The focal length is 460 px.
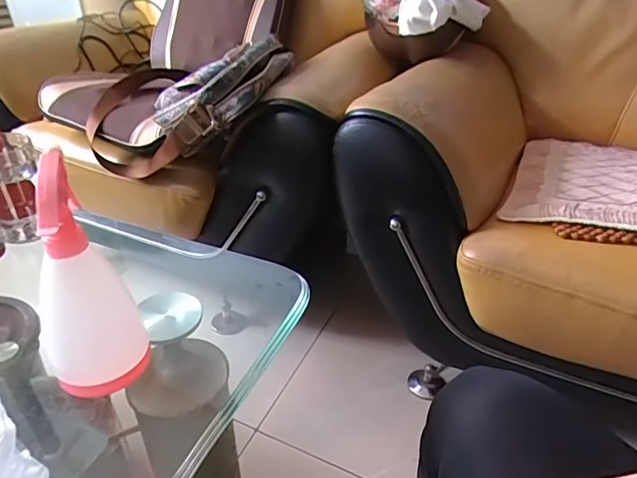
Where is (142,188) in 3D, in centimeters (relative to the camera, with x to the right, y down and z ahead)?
(-35.2, -10.1, 92.7)

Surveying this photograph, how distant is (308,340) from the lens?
108.3 centimetres

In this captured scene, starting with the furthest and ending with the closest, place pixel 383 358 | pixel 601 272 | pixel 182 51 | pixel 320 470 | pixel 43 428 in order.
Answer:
pixel 182 51
pixel 383 358
pixel 320 470
pixel 601 272
pixel 43 428

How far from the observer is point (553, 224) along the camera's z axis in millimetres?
707

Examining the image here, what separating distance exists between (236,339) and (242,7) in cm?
81.8

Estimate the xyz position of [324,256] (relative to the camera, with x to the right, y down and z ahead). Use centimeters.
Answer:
(1.2, 3.8, 99.9)

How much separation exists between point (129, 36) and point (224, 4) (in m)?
0.47

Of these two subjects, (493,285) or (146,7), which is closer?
(493,285)

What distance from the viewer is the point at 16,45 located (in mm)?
1266

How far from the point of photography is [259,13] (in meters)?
1.13

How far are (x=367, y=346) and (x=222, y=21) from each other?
0.89 meters

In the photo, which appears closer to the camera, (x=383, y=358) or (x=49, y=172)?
(x=49, y=172)

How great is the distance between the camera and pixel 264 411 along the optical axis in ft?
3.04

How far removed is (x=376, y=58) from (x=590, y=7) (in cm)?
44.1

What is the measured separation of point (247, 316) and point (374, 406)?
398 mm

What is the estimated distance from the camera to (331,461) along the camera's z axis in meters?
0.86

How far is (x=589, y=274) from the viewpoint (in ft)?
2.10

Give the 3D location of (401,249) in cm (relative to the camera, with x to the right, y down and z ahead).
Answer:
(14.4, 1.8, 80.4)

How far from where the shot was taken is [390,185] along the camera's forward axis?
742mm

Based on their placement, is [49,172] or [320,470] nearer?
[49,172]

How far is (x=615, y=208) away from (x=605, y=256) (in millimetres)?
93

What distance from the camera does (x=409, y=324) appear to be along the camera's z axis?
899 millimetres

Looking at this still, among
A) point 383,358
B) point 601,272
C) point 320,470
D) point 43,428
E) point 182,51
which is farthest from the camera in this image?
point 182,51
